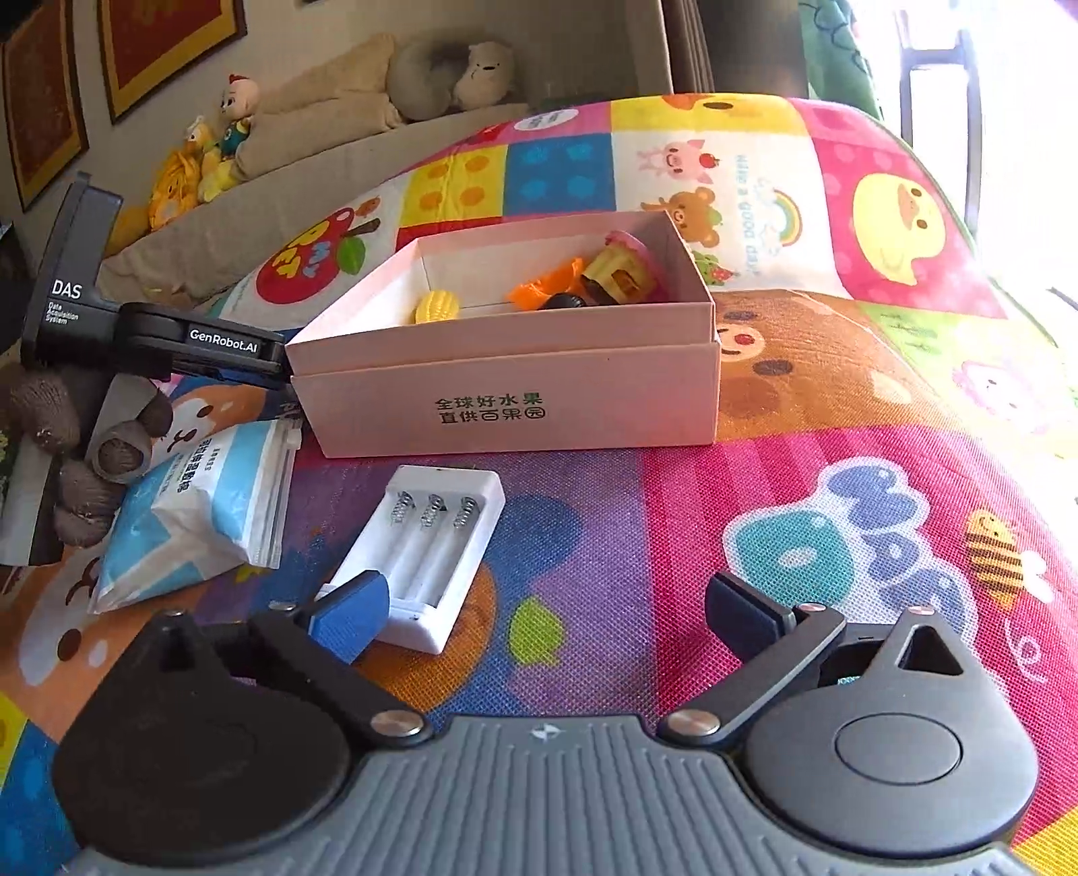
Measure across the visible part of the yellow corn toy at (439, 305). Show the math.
Actual size ≈ 3.2 cm
Edges: (416, 308), (459, 303)
Size in the image = √((459 - 416)² + (308 - 303)²) = 43 px
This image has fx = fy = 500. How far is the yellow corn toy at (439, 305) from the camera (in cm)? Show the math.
Depth = focal length × actual size / size in the image = 500 × 3.2 / 43 = 37.2 cm
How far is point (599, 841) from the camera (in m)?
0.038
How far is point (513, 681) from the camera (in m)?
0.146
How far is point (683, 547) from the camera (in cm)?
17.7
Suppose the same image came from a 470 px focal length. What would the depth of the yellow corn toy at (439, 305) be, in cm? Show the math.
Depth = focal length × actual size / size in the image = 470 × 3.2 / 43 = 35.0 cm
